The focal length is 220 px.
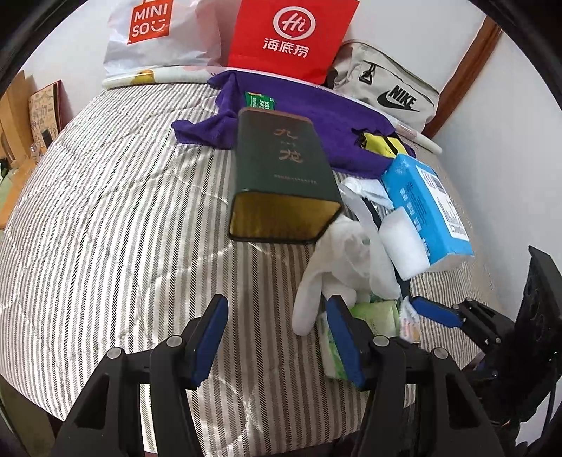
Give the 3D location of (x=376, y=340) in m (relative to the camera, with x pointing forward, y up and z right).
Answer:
(0.074, -0.039, 0.040)

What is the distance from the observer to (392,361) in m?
0.061

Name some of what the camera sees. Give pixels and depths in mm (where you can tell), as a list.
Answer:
- beige Nike bag [390,91]: 376 mm
- white glove [326,266]: 158 mm
- dark green tin [281,175]: 140 mm
- red Haidilao bag [291,35]
- white Miniso bag [158,31]
- striped bed [105,218]: 151 mm

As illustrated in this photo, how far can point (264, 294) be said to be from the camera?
0.542 ft

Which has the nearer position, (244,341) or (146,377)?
(146,377)

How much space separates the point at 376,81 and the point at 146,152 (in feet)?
1.659

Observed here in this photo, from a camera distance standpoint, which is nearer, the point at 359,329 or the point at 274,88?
the point at 359,329

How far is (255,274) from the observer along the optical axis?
171 mm

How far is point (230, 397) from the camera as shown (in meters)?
0.120

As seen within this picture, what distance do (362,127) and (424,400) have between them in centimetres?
43.7

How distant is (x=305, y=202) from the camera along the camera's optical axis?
0.143m

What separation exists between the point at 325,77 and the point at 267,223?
0.455 meters

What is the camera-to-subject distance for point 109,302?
0.124 meters

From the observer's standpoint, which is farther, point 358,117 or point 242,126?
point 358,117

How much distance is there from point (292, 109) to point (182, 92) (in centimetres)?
19.9

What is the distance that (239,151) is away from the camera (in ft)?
0.483

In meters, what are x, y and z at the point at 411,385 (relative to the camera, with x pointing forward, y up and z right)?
(0.156, -0.146, 0.139)

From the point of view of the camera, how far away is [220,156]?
225mm
